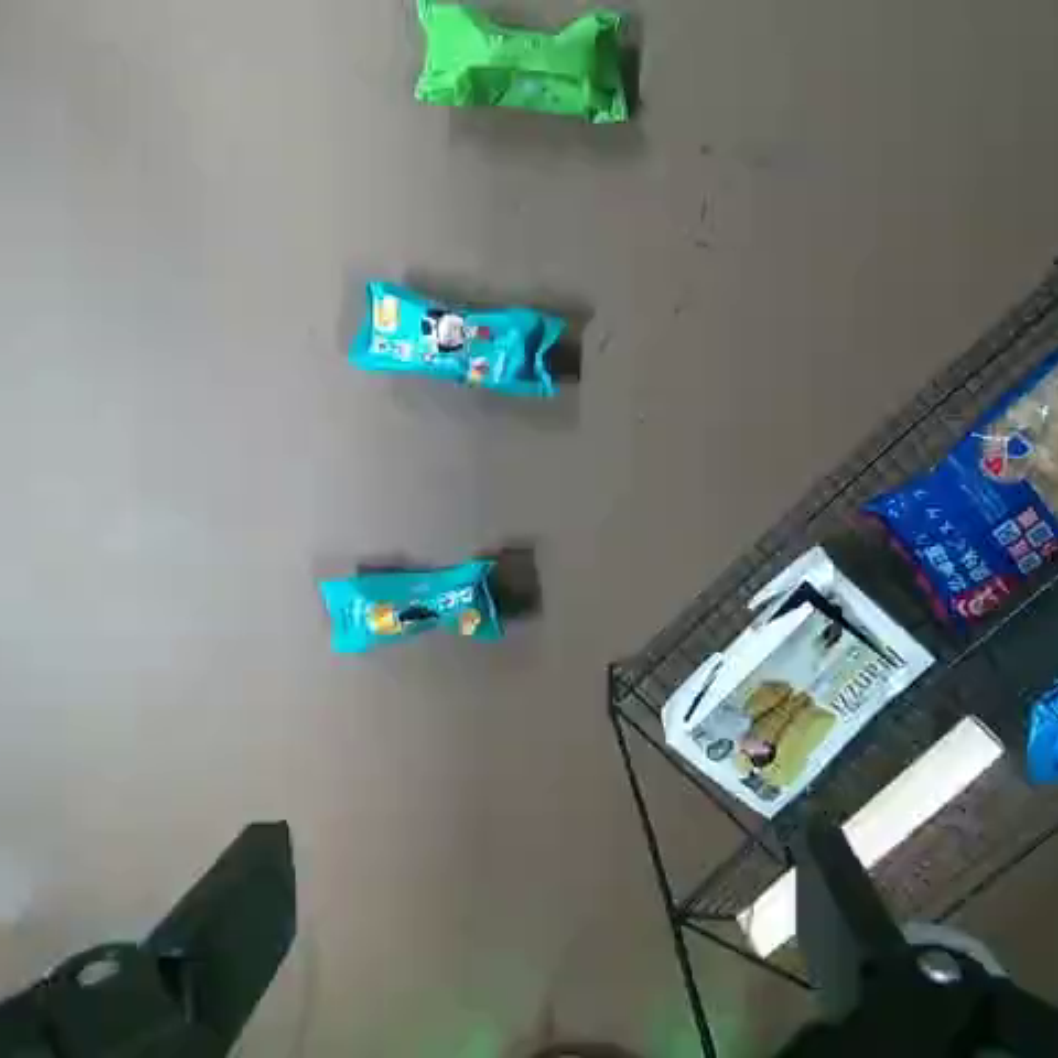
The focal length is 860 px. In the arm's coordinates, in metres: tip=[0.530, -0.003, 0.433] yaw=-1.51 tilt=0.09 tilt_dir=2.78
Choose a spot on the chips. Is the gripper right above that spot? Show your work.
Chips: at (455, 342)
Where the gripper would land: (611, 487)
Offset right in the image ≈ -0.093 m
Offset up in the image ≈ 0.096 m
Image right, in the arm's axes = (cos(yaw), sin(yaw)) = (cos(-1.51), sin(-1.51)) = (0.061, -0.998)
Image up, in the arm's axes = (-sin(yaw), cos(yaw)) = (0.998, 0.061)
Move = offset right × image right + offset up × image up = -0.093 × (0.061, -0.998) + 0.096 × (0.998, 0.061) = (0.090, 0.099) m
New position = tip + move = (0.530, -0.003) + (0.090, 0.099) = (0.620, 0.096) m
Distance to move = √(0.090² + 0.099²) = 0.134 m
Lined up (within 0.02 m)? 0.134 ≥ 0.02, so no
